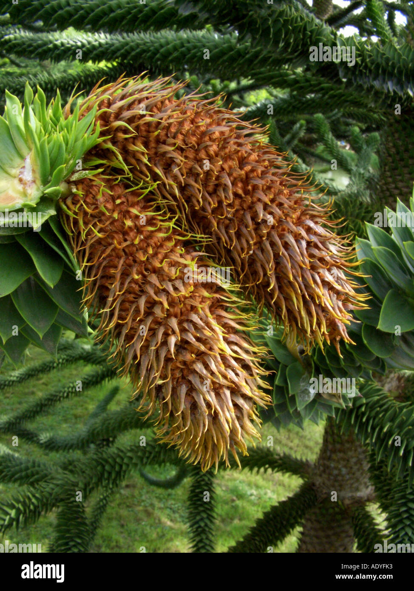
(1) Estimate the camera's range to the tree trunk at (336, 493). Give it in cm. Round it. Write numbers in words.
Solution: one hundred eighty-two centimetres
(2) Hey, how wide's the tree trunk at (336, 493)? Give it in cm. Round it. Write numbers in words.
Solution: sixteen centimetres
